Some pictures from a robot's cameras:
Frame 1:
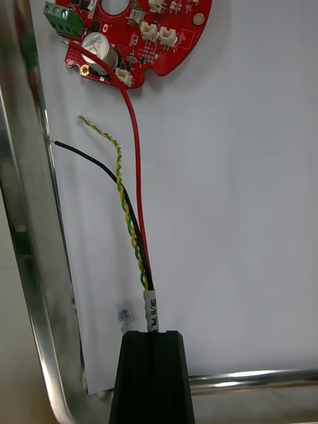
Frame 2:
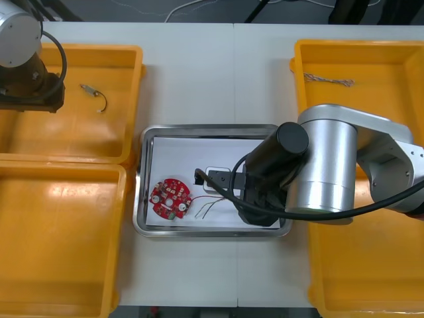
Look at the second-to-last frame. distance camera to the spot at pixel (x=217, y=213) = 0.169 m
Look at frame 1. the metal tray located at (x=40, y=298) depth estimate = 0.152 m
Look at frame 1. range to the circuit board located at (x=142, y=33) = 0.139 m
